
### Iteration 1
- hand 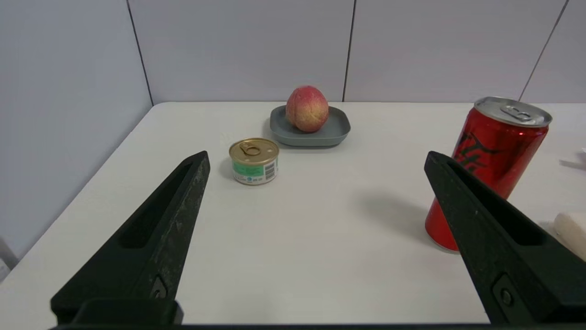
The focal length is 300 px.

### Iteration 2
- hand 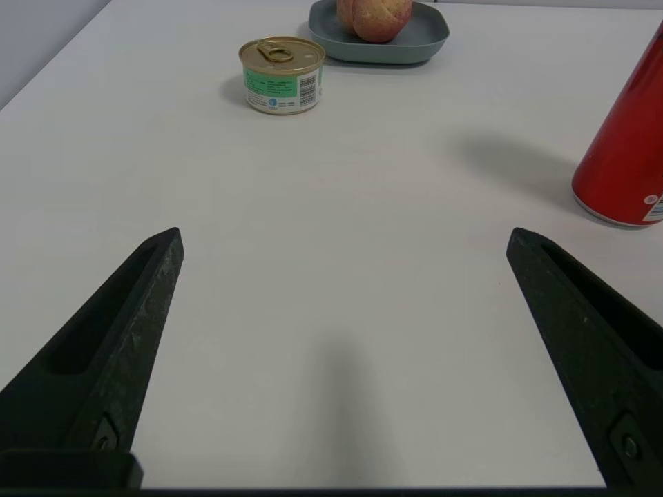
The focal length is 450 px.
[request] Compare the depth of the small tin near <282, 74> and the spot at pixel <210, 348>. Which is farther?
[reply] The small tin near <282, 74>.
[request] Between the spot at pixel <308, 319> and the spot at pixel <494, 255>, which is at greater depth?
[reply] The spot at pixel <494, 255>.
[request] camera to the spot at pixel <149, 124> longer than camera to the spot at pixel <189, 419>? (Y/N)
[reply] Y.
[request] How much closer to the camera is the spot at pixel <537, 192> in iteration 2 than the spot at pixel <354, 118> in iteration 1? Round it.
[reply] 0.27 m.
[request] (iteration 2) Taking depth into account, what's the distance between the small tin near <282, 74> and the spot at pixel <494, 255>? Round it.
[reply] 0.19 m.
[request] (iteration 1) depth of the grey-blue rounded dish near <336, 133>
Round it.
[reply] 0.50 m.
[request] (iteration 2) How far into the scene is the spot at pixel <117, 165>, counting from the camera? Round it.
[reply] 0.29 m.
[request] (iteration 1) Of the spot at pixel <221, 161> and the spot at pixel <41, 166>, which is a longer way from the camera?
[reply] The spot at pixel <221, 161>.
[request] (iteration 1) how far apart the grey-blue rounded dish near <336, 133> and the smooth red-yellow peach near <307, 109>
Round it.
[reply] 0.07 m.
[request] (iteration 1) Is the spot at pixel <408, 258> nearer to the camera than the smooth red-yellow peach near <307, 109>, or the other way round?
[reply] The spot at pixel <408, 258>.
